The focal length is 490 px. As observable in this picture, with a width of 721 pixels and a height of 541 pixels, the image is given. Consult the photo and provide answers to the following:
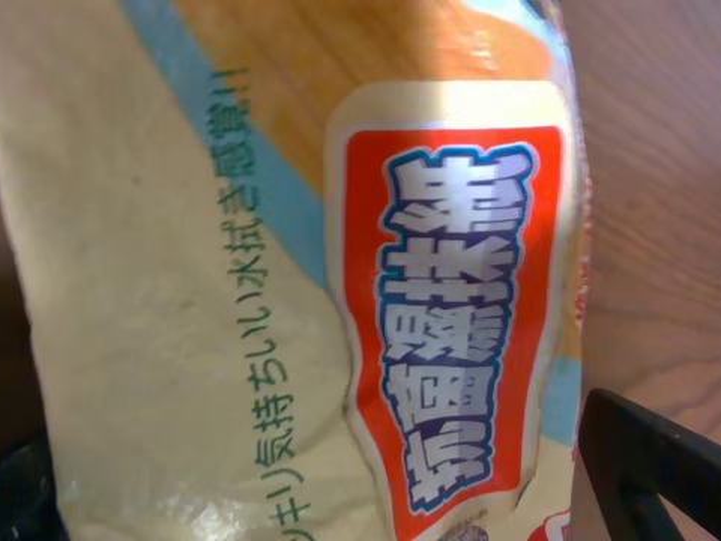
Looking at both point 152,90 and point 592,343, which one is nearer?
point 152,90

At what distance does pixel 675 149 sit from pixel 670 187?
0.018 meters

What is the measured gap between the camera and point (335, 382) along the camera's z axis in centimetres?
8.2

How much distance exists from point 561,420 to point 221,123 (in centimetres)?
8.6

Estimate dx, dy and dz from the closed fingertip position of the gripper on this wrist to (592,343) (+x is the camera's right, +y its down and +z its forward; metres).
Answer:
(0.104, -0.004, 0.116)

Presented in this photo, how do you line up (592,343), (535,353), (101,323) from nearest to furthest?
(101,323), (535,353), (592,343)

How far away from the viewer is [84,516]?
7.2cm

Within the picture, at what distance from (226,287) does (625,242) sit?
0.198 meters

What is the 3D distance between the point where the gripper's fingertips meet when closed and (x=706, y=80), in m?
0.272

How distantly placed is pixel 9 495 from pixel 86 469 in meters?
0.010

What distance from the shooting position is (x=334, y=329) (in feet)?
0.267

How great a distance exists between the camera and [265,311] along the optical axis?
77mm

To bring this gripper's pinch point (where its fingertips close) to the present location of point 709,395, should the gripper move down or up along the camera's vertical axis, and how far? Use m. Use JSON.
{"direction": "down", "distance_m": 0.037}

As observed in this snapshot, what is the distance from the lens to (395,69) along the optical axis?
0.075 metres

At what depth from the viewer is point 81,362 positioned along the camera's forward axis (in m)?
0.071

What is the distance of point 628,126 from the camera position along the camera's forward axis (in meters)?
0.212

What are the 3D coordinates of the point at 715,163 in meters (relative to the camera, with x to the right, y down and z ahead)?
(0.185, -0.056, 0.270)

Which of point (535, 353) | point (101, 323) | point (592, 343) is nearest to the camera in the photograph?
point (101, 323)

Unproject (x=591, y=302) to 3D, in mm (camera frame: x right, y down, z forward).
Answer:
(94, 13, 207)

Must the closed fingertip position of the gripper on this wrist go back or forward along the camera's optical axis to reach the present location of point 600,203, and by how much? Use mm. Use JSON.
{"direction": "forward", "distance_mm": 109}

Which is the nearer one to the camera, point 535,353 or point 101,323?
point 101,323

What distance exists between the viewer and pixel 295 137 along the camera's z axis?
0.075 metres

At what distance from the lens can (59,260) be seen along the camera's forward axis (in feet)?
0.231

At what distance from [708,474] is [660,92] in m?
0.210

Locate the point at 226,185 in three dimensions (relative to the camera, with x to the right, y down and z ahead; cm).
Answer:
(-2.1, -1.3, 7.4)

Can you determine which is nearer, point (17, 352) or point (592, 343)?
point (17, 352)

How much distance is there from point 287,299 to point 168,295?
1.9cm
